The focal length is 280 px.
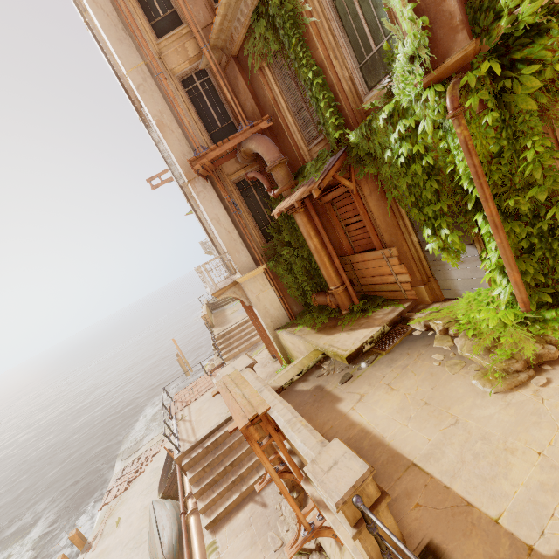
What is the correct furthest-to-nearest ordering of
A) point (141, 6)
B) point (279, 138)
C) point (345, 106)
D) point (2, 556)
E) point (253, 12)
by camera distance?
1. point (2, 556)
2. point (141, 6)
3. point (279, 138)
4. point (253, 12)
5. point (345, 106)

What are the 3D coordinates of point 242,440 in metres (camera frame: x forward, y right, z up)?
(10.50, -1.39, -6.05)

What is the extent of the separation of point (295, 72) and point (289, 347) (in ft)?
27.5

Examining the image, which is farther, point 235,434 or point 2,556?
point 2,556

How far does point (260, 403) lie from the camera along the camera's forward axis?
4949 millimetres

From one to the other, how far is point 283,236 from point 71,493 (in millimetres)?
33116

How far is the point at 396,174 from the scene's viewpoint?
5965 mm

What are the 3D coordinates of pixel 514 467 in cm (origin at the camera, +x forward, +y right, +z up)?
(329, 276, -222)

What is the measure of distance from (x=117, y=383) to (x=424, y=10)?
66.1 meters

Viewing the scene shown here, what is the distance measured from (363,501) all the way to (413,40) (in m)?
6.56

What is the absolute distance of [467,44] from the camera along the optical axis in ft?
13.2

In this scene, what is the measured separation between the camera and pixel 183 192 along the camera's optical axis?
40.8 ft

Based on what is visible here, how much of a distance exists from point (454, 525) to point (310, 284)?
756 cm

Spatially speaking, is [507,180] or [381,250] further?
[381,250]

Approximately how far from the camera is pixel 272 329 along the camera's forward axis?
35.9 feet

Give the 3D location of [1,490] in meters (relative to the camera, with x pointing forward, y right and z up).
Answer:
(35.00, -34.84, -26.41)

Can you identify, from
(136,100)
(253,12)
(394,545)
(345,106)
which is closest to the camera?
(394,545)

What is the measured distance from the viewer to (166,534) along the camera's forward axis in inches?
412

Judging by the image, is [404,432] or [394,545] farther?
[404,432]

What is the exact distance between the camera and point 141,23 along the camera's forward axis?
913 centimetres

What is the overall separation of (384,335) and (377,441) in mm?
3067

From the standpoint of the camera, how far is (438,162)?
5.29 meters

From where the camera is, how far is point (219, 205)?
10.1 metres
